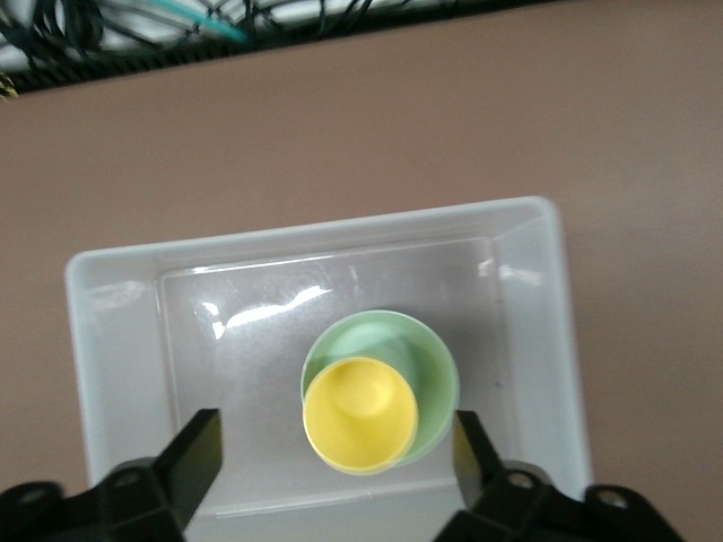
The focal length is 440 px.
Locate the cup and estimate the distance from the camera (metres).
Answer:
[359,412], 0.334 metres

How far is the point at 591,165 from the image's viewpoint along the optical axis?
1.254ft

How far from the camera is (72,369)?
376 mm

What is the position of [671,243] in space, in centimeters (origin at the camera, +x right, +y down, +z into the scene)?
(26.9, -2.9, 38.1)

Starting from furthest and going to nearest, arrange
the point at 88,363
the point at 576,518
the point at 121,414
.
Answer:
1. the point at 121,414
2. the point at 88,363
3. the point at 576,518

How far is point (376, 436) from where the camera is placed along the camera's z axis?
1.009 feet

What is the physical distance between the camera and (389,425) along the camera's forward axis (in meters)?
0.309

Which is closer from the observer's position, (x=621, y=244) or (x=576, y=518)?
(x=576, y=518)

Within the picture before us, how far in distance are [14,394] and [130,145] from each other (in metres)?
0.238

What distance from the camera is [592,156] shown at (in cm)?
38.2

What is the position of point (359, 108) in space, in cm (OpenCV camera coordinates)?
(-0.5, -14.6, 38.1)

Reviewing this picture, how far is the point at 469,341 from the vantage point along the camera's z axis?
0.378m

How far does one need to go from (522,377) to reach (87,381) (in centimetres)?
32.3

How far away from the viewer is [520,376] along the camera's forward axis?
14.57 inches

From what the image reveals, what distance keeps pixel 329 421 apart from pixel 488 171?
247mm

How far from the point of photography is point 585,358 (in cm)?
38.0

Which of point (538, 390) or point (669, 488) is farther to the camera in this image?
point (669, 488)

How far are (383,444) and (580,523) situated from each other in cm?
20.7
